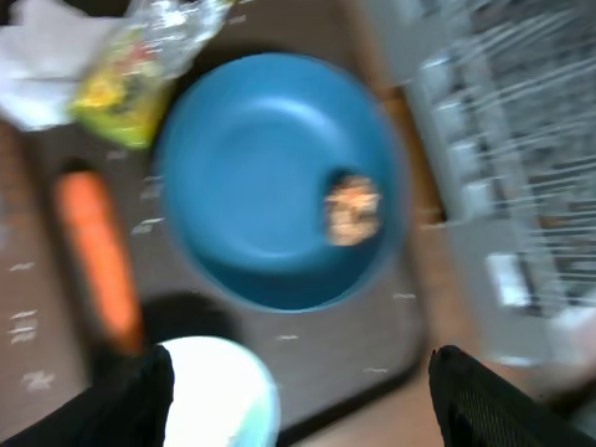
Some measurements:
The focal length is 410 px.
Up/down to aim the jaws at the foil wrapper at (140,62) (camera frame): Up
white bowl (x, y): (220,397)
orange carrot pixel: (103,253)
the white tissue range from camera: 26.7 centimetres
